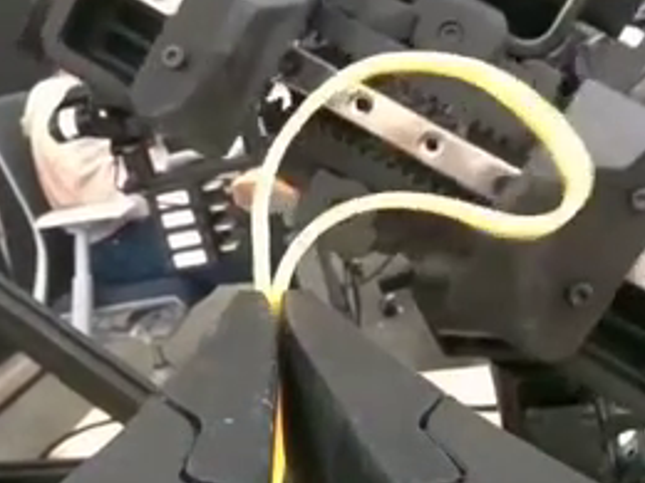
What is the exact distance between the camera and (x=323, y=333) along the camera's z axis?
0.092 m

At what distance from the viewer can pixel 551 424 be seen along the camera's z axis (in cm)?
35.7

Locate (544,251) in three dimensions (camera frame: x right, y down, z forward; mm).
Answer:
(47, 2, 183)

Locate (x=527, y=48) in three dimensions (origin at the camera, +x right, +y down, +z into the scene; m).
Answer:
(0.049, -0.048, 0.204)

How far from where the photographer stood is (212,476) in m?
0.061

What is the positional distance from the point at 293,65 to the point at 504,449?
0.147 metres

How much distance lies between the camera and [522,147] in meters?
0.196

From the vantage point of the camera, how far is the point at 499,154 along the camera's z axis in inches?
7.72

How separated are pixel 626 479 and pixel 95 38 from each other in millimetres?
294

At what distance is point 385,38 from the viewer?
201 millimetres

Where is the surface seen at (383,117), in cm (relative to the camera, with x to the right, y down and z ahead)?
(1.4, -2.9, 19.3)

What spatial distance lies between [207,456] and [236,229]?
1.541 meters

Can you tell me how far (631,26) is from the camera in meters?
0.233

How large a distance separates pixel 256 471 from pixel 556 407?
1.025 ft

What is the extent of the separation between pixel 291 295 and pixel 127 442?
0.141 ft

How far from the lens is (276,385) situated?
3.28 inches

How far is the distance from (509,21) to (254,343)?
148 mm

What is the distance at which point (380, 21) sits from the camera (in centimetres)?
20.4
